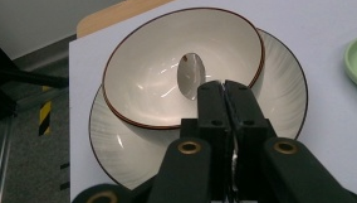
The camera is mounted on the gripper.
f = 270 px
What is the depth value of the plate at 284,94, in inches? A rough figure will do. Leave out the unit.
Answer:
8
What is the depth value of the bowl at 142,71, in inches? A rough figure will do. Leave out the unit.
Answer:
9
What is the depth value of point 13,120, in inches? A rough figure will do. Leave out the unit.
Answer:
48
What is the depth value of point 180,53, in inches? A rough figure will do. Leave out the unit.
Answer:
9
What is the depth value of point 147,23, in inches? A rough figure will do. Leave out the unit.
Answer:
9
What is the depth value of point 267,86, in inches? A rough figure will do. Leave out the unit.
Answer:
9
